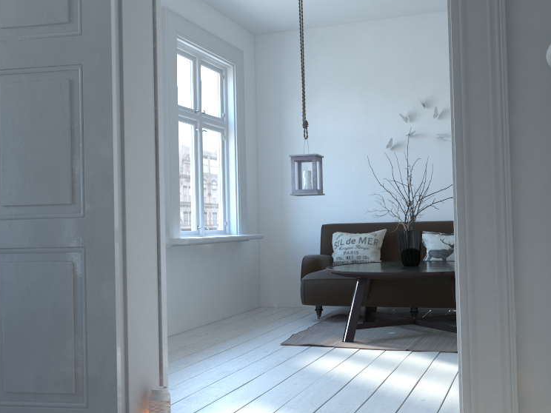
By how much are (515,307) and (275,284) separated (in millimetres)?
4684

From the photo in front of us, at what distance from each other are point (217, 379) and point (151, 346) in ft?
3.01

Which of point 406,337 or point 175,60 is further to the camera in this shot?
point 175,60

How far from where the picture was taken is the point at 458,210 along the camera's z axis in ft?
6.99

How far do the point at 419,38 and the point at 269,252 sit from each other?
258cm

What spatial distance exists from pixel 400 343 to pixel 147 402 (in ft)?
7.29

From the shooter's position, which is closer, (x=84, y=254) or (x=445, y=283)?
(x=84, y=254)

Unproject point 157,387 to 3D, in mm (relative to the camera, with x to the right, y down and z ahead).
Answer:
(-489, 752, 2756)

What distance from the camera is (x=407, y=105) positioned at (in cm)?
622

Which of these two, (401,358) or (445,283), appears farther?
(445,283)

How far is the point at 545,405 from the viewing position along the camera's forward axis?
2066mm

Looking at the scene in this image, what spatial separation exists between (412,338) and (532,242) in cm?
267

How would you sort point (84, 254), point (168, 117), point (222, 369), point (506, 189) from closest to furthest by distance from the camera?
point (506, 189)
point (84, 254)
point (222, 369)
point (168, 117)

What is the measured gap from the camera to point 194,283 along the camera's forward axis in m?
5.49

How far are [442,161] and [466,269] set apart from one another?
163 inches

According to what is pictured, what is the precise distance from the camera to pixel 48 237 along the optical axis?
264 cm

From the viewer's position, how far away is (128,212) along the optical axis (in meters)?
2.67

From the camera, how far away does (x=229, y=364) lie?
157 inches

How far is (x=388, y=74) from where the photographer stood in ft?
20.7

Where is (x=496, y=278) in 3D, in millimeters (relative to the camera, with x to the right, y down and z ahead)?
(710, 232, 2075)

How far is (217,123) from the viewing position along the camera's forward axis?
19.8ft

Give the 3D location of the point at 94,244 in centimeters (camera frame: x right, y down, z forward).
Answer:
(-70, 15, 259)

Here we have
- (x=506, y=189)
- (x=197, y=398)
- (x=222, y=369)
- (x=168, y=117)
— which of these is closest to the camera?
(x=506, y=189)
